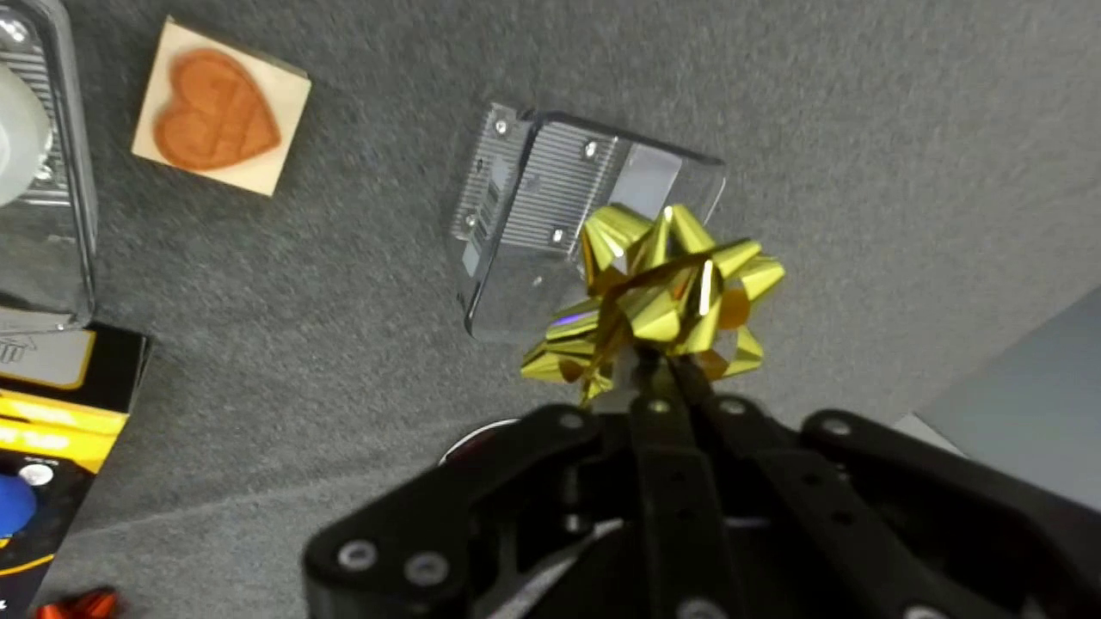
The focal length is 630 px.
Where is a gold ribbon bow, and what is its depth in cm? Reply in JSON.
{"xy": [678, 284], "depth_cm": 15.4}
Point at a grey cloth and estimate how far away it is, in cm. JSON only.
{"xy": [896, 114], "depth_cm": 40.8}
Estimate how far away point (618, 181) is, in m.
0.326
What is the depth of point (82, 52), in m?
0.228
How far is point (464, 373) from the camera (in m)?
0.387
